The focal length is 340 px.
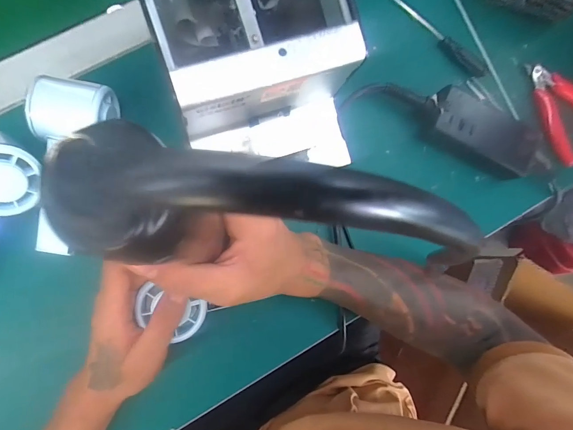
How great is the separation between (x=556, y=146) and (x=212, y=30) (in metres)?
0.380

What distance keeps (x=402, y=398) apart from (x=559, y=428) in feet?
1.174

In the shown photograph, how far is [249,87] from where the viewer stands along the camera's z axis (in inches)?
8.33

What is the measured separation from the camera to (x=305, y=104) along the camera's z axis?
0.921 feet

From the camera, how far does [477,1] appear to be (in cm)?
41.3

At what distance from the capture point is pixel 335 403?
457 millimetres

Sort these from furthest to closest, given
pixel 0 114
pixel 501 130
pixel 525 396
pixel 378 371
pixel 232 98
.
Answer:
pixel 378 371, pixel 501 130, pixel 0 114, pixel 525 396, pixel 232 98

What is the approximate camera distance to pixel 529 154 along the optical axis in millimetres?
378

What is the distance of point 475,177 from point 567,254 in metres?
0.529

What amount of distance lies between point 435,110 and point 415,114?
0.74 inches

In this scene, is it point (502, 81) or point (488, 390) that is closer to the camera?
point (488, 390)

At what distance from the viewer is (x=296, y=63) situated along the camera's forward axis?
0.215 m

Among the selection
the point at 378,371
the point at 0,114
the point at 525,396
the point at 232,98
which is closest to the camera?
the point at 232,98

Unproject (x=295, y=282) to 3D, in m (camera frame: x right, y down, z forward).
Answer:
(0.005, 0.051, 0.250)

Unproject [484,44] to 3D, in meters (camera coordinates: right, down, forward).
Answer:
(0.221, -0.191, 0.428)

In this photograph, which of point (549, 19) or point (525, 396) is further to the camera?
point (549, 19)

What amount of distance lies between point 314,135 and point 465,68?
0.219 meters

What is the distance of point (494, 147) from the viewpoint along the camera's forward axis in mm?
386

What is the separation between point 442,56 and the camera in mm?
403

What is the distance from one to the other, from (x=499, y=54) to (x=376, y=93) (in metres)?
0.161

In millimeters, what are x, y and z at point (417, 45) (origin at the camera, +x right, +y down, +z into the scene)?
(146, -191, 422)

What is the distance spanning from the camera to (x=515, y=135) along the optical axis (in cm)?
38.0

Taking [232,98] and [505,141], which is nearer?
[232,98]
